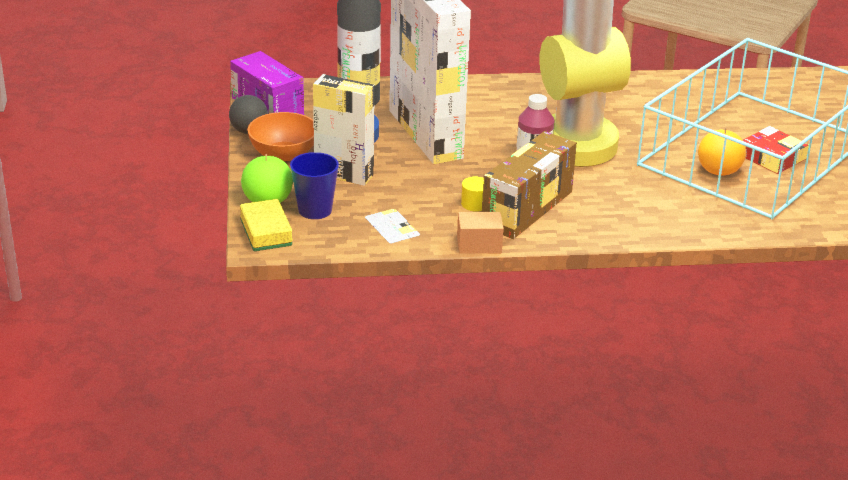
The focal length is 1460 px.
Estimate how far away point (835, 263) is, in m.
3.79
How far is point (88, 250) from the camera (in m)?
3.75
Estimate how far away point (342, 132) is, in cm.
235.6
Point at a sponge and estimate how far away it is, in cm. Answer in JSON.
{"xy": [266, 225], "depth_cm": 223.4}
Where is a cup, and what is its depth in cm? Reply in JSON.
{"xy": [314, 183], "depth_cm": 225.9}
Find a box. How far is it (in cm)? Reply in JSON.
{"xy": [530, 182], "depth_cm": 225.3}
